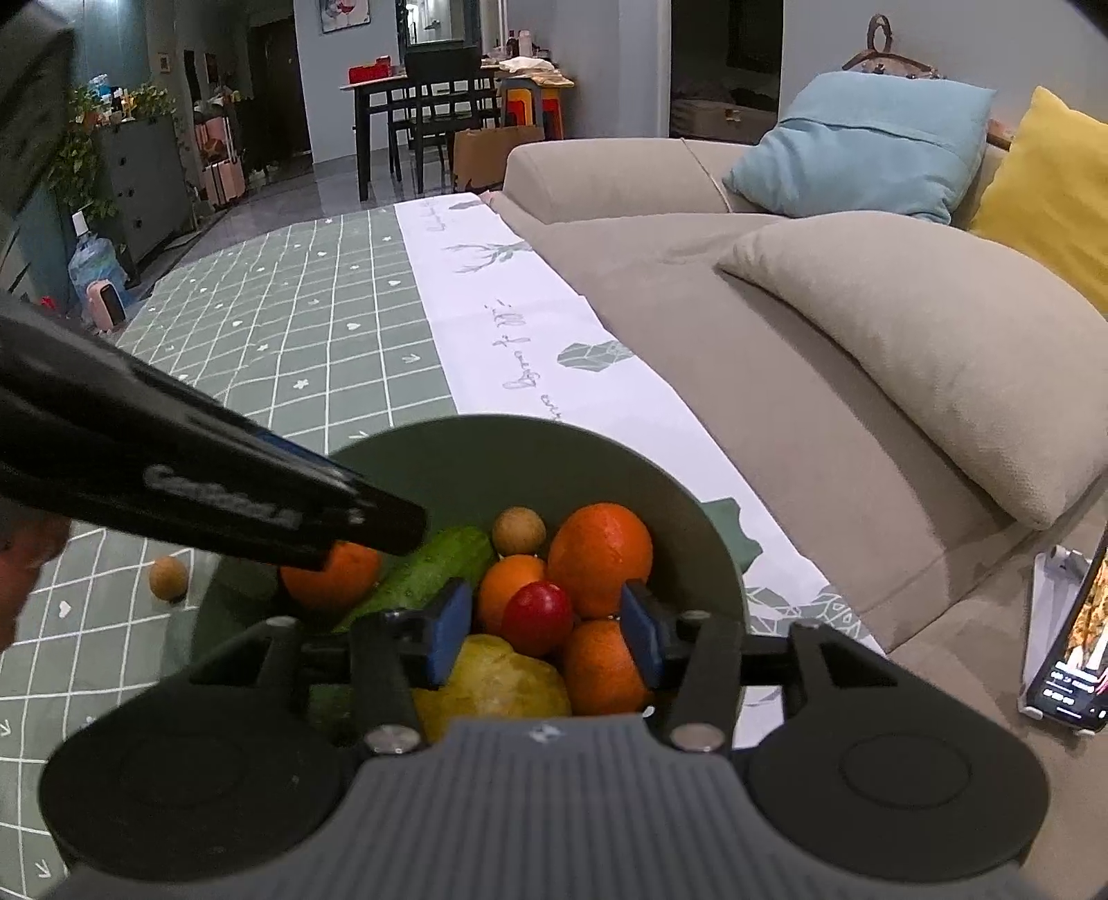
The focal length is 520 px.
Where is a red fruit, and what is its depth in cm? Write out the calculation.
Pixel: (537, 623)
Opposite edges: (514, 595), (562, 643)
Apparent size = √((562 − 514)² + (643 − 595)²) = 68 px
True size ≈ 2.5 cm
Distance = focal length × true size / apparent size = 520 × 2.5 / 68 = 19.1 cm
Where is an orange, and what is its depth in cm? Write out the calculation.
Pixel: (517, 570)
Opposite edges: (478, 621), (530, 556)
Apparent size = √((530 − 478)² + (621 − 556)²) = 83 px
True size ≈ 3.6 cm
Distance = focal length × true size / apparent size = 520 × 3.6 / 83 = 22.6 cm
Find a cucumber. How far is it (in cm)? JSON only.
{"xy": [459, 551], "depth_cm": 22.2}
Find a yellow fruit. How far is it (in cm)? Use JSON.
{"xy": [494, 682], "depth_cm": 16.0}
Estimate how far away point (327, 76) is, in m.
3.29
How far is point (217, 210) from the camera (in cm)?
317.5
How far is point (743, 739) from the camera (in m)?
0.19
